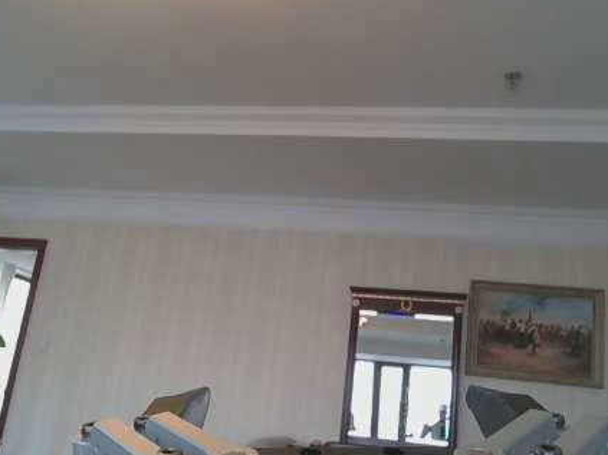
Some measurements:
> Between the surface at (352, 154) and the surface at (265, 303), which is further from where the shot was taken?
the surface at (265, 303)
> Does the surface at (109, 300) or the surface at (332, 69) sit farther from the camera?
the surface at (109, 300)
> From where this photo was taken, how far away is the surface at (533, 56) in cm? No need to be exact. Spell it out.
two hundred forty-one centimetres
> I'm wondering how far the surface at (332, 69) is from the surface at (265, 303). [cm] No need to be exact. Spell it out.
one hundred sixty-six centimetres
> Between the surface at (590, 49) and the surface at (490, 233), which is further from where the shot was taken?
the surface at (490, 233)
